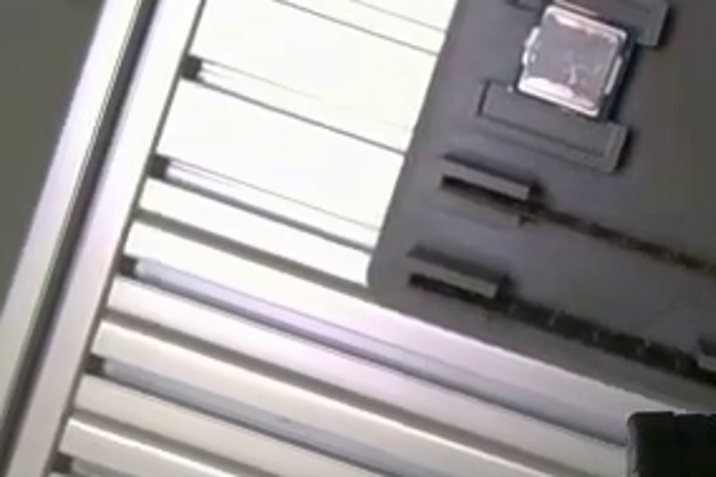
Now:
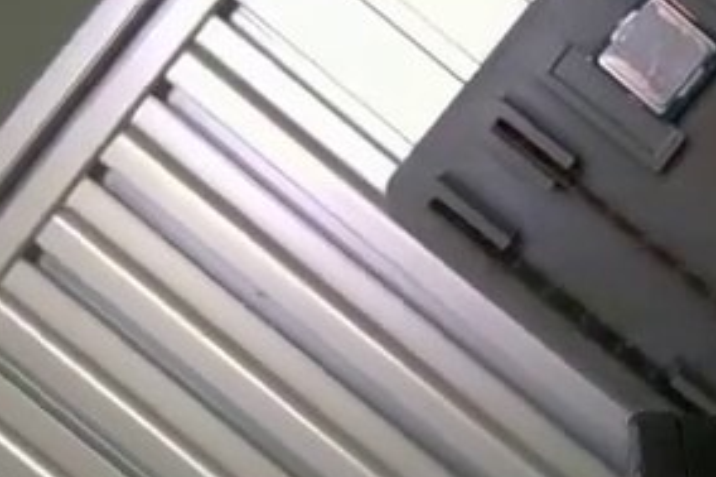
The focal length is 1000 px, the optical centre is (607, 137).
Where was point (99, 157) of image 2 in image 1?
[91, 350]
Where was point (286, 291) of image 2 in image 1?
[310, 410]
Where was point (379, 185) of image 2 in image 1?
[360, 279]
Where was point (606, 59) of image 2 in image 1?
[525, 83]
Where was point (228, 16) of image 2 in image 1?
[162, 174]
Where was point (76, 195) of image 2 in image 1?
[83, 393]
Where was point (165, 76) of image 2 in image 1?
[124, 252]
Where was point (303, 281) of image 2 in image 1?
[323, 395]
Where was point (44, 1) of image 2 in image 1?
[24, 214]
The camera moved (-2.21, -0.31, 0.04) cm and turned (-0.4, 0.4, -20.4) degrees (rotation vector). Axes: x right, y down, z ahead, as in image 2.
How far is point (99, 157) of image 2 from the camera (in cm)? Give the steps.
In image 1: (91, 350)
Lens distortion: small
With the camera's turn undone = (91, 350) rotated by (0.4, -0.4, 20.4) degrees = (42, 149)
Shift in x = 42 - 99 = -57 px
Pixels from centre = 42 - 607 = -565 px
Depth = (focal length · move right - pixels from centre · move ahead) / shift = (1000 · (-2.21) - (-565) · 0.04) / (-57) = (-2210 - (-22.6)) / (-57) = -2187.4 / (-57) = 38.4 cm
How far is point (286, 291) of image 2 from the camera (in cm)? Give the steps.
In image 1: (310, 410)
Lens distortion: small
With the camera's turn undone = (310, 410) rotated by (0.4, -0.4, 20.4) degrees = (228, 281)
Shift in x = 228 - 286 = -58 px
Pixels from centre = 228 - 607 = -379 px
Depth = (focal length · move right - pixels from centre · move ahead) / shift = (1000 · (-2.21) - (-379) · 0.04) / (-58) = (-2210 - (-15.16)) / (-58) = -2194.84 / (-58) = 37.8 cm
